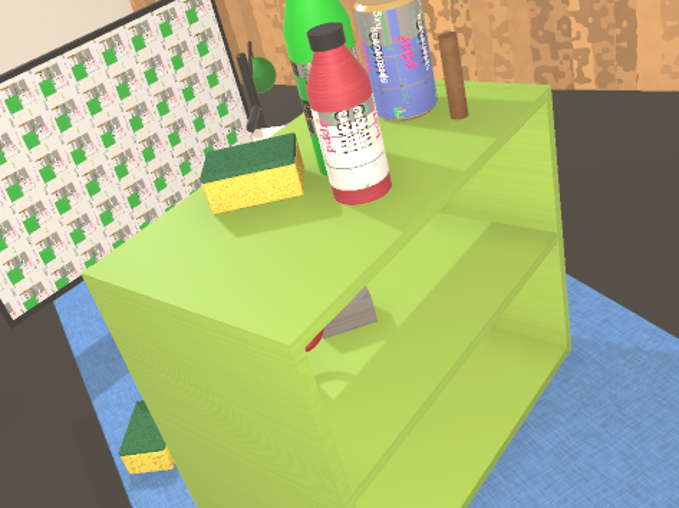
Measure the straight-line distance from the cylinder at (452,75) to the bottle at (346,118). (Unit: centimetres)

about 16.7 centimeters

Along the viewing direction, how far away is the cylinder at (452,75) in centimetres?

about 74.1 centimeters

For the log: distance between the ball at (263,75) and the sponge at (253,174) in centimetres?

about 54.7 centimeters

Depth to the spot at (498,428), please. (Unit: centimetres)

about 87.9 centimeters

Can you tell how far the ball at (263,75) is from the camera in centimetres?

about 119.7 centimeters

